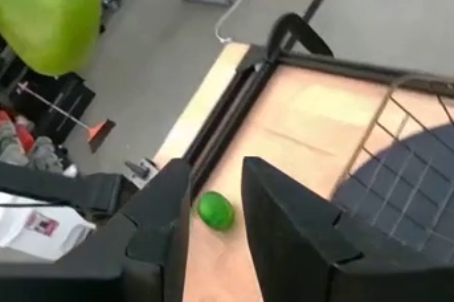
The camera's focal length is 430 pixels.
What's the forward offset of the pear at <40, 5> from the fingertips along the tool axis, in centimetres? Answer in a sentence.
Measured along the approach axis, the fingertips are short of the pear at <40, 5> by 18.0 cm.

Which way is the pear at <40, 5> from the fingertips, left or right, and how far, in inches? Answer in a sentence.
The lateral move that lines the hand up with the pear at <40, 5> is 3.7 in left.

